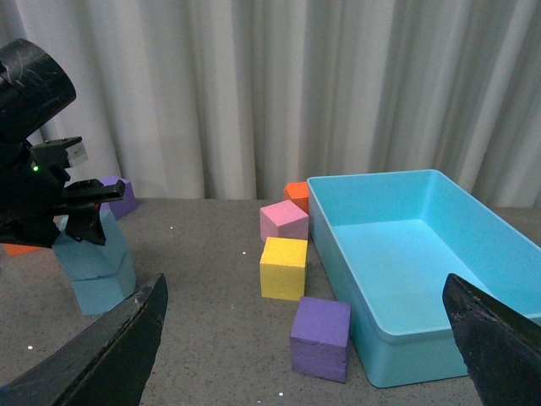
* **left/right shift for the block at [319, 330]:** right 4.3 centimetres
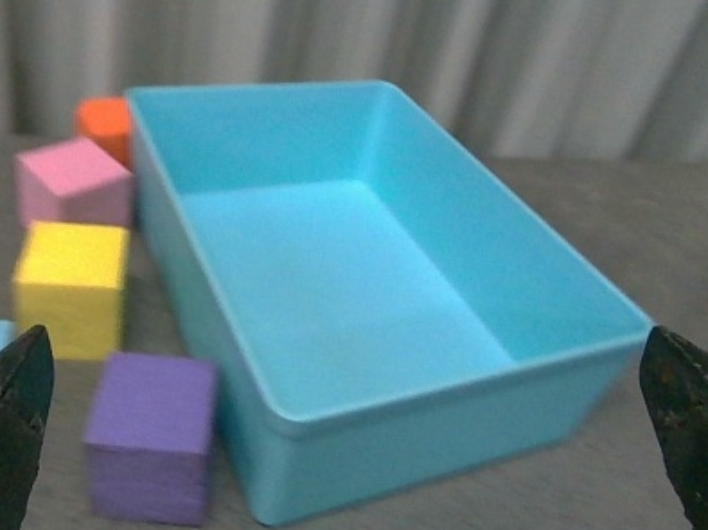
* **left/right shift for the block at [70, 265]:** left 13.1 centimetres
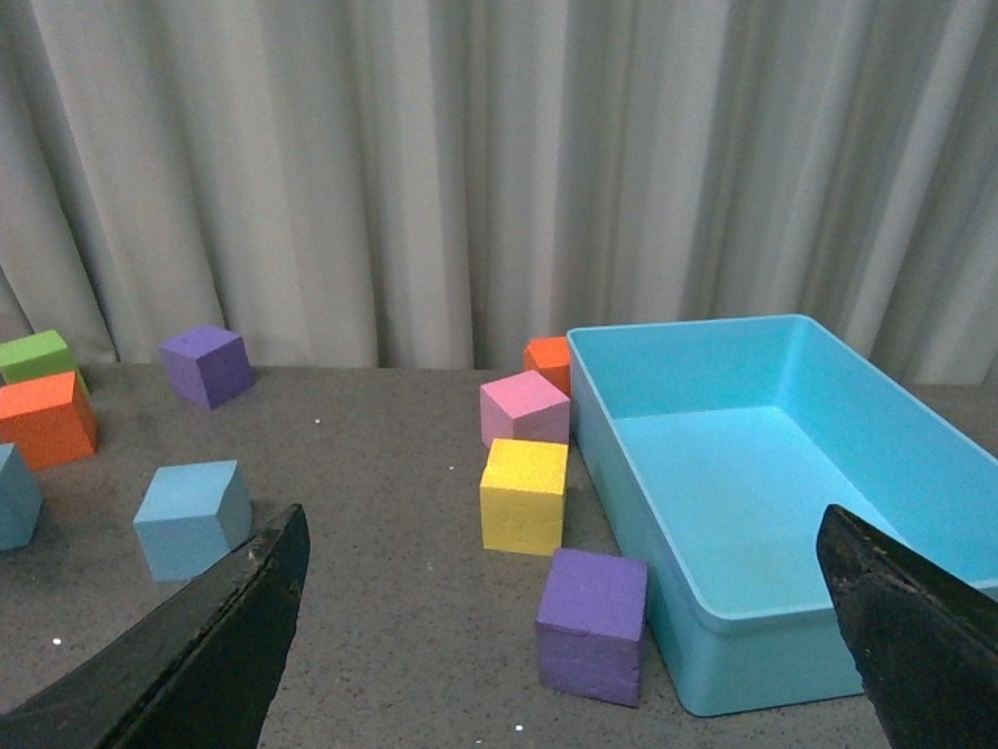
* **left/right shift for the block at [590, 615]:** right 4.3 centimetres
